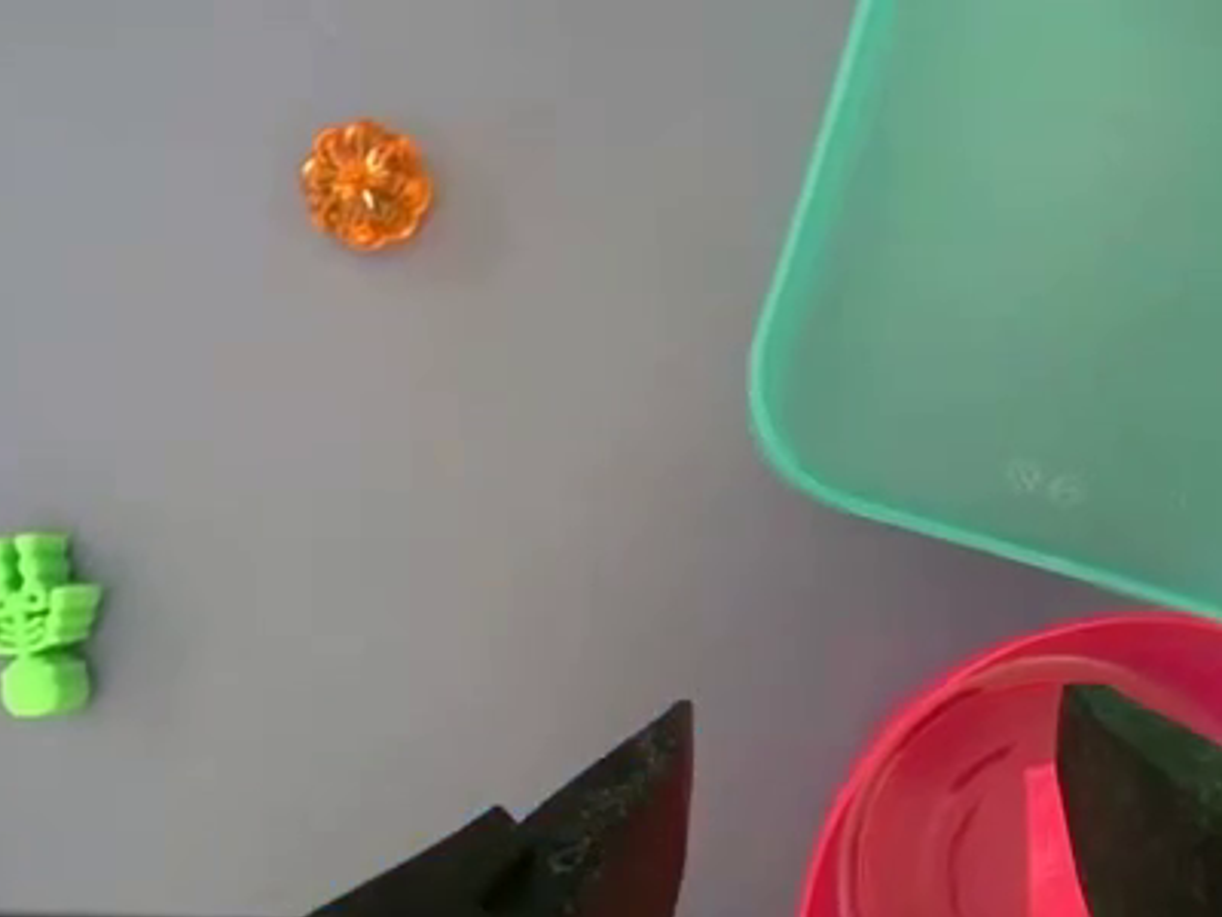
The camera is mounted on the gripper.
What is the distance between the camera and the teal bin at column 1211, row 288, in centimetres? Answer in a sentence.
In this image, the depth of the teal bin at column 1211, row 288 is roughly 21.2 centimetres.
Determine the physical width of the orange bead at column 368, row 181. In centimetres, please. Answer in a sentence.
In reality, the orange bead at column 368, row 181 is 2.3 centimetres wide.
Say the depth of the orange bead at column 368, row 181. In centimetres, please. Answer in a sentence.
In camera coordinates, the orange bead at column 368, row 181 has a depth of 19.0 centimetres.
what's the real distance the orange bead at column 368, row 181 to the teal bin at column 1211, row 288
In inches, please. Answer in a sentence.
Taking depth into account, the orange bead at column 368, row 181 and the teal bin at column 1211, row 288 are 6.9 inches apart.
